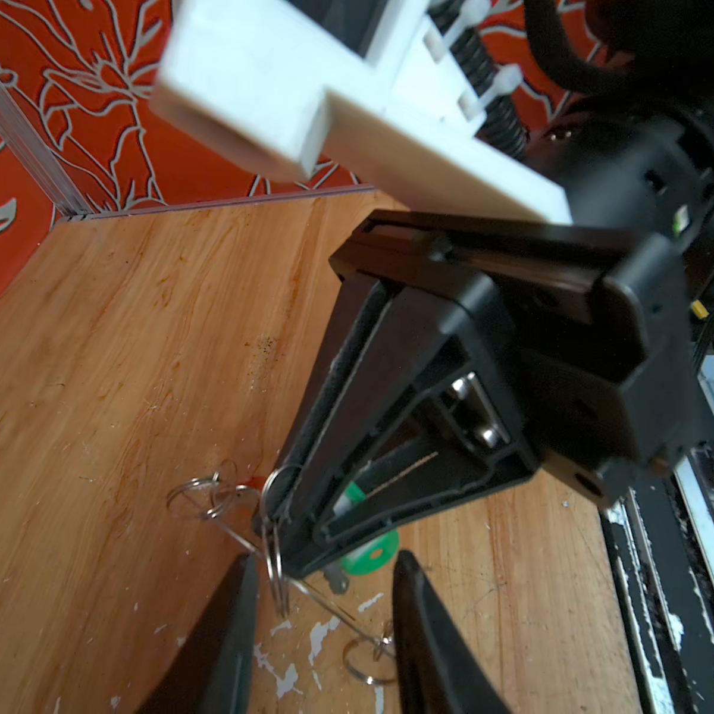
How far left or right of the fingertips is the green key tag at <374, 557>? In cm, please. Right by 1.9 cm
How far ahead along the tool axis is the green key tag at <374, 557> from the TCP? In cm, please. Approximately 3.0 cm
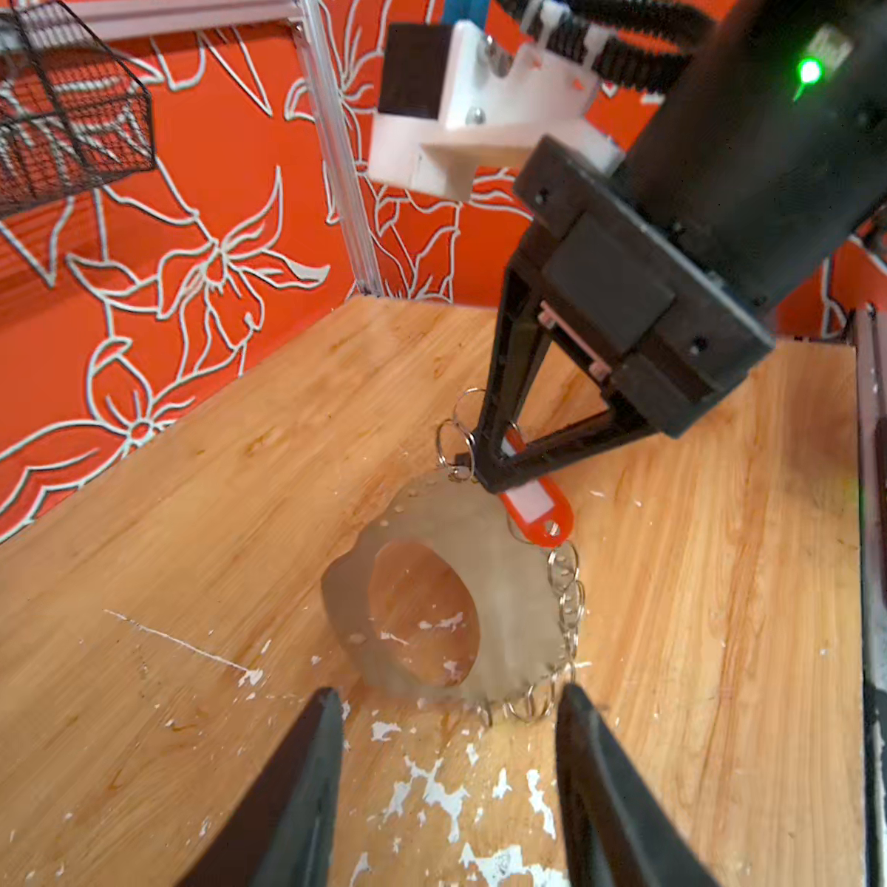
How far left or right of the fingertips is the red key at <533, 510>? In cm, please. Right by 3.4 cm
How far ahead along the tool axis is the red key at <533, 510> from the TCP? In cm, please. Approximately 9.2 cm
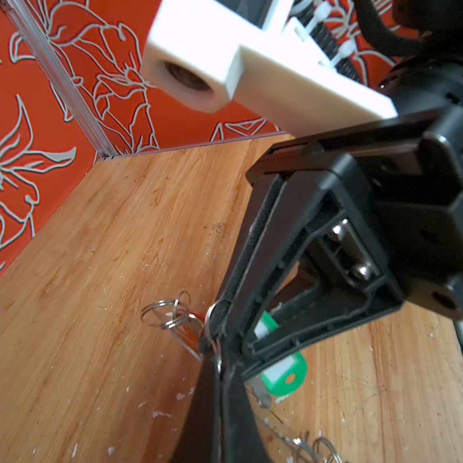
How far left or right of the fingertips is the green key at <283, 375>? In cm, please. Right by 2.9 cm
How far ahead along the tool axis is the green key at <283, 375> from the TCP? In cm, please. Approximately 1.6 cm
